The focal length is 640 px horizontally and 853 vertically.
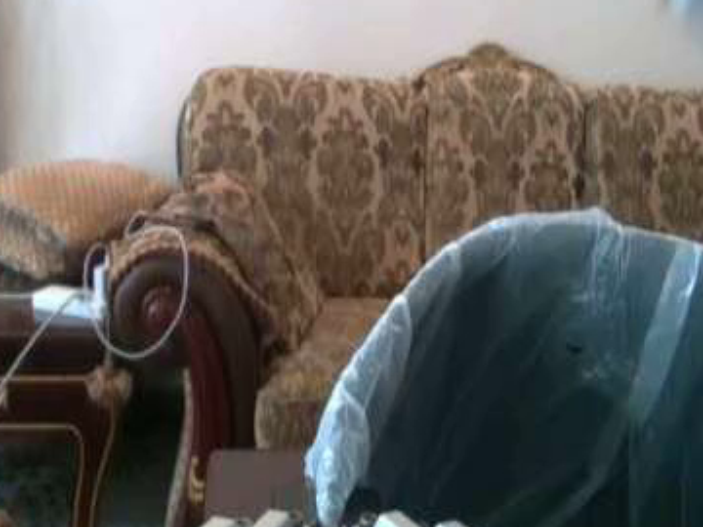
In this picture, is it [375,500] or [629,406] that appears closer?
[375,500]

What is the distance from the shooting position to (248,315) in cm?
144.9

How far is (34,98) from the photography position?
2.093 metres

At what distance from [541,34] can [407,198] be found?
75.8 centimetres

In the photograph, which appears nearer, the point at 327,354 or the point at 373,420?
the point at 373,420

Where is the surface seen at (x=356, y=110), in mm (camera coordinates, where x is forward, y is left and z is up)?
(1998, -11, 358)

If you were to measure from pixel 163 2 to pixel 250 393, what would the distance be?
1.196 meters

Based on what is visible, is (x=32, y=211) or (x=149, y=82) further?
(x=149, y=82)

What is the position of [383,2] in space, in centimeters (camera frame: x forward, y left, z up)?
(225.3, -10.7, 68.2)

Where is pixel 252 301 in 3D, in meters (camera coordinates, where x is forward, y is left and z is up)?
(1.451, 0.228, -0.064)

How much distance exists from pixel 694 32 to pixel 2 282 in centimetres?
241.1

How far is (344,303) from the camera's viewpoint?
1.924m

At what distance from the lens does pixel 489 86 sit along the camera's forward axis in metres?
2.099

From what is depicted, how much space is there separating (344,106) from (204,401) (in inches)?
35.21

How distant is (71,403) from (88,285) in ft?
0.735

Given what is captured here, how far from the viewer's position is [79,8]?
208.2 cm

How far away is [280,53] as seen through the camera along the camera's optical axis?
2.216 metres

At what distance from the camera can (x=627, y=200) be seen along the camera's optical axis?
2.129m

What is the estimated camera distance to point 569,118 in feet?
7.017

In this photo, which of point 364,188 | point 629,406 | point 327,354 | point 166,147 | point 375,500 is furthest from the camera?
point 166,147

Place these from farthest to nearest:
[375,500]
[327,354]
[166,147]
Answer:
1. [166,147]
2. [327,354]
3. [375,500]

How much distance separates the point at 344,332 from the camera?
164.8 cm

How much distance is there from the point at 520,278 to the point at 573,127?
202.9 centimetres
